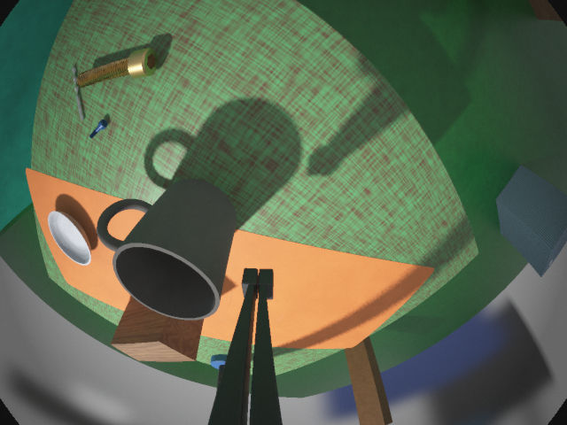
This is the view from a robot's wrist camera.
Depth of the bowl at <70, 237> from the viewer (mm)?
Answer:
206 mm.
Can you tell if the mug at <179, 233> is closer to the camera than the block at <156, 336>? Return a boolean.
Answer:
True
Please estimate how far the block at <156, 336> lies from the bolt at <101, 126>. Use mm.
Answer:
234 mm.
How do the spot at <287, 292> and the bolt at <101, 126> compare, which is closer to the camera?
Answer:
The bolt at <101, 126>.
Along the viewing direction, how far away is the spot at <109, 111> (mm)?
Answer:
137 mm.
